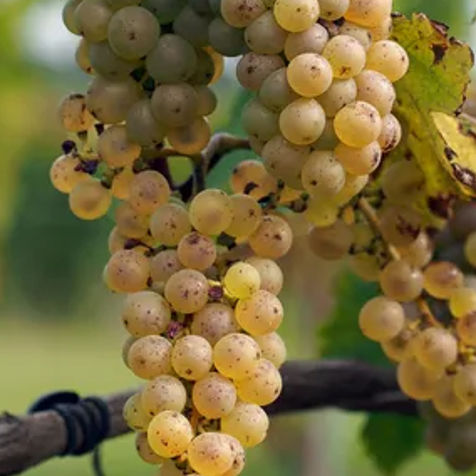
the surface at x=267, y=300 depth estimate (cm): 48.9
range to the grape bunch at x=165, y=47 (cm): 50.3
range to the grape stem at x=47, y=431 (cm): 56.2
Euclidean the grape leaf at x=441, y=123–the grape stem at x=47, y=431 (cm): 15.4
